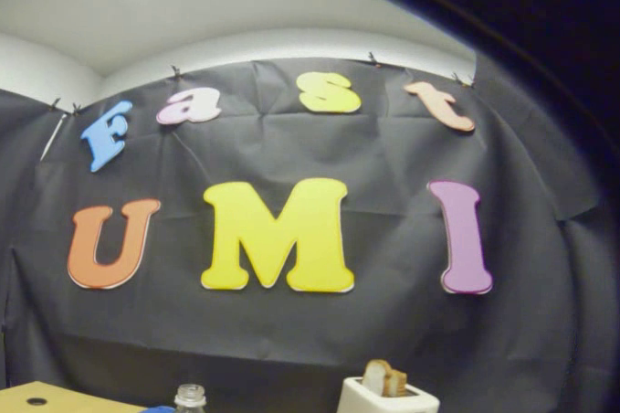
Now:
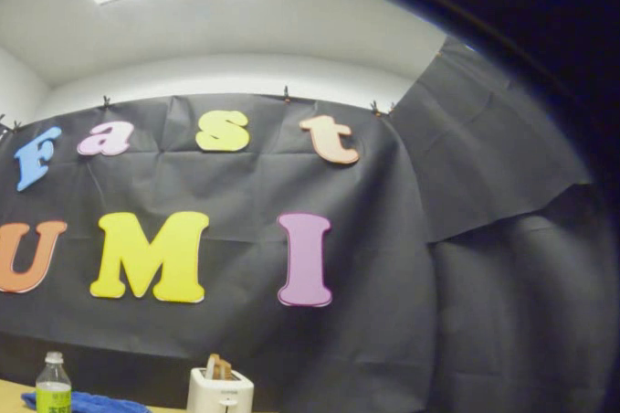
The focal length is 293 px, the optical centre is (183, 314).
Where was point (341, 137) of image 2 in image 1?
[449, 104]
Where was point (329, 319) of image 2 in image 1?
[484, 309]
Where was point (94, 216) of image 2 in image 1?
[195, 189]
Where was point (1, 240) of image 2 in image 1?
[79, 228]
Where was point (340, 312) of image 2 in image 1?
[493, 301]
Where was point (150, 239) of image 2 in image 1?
[275, 213]
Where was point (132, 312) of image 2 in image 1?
[259, 308]
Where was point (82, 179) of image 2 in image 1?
[171, 150]
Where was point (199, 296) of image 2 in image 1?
[348, 283]
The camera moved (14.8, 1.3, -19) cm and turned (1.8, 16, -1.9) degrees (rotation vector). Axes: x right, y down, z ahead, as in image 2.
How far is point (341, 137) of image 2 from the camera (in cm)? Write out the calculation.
Same point in image 1: (449, 104)
Lens distortion: too large to triangulate
Depth by eye ≈ 77.1 cm
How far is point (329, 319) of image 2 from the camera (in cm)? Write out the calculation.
Same point in image 1: (484, 309)
Lens distortion: too large to triangulate
Depth by eye ≈ 72.9 cm
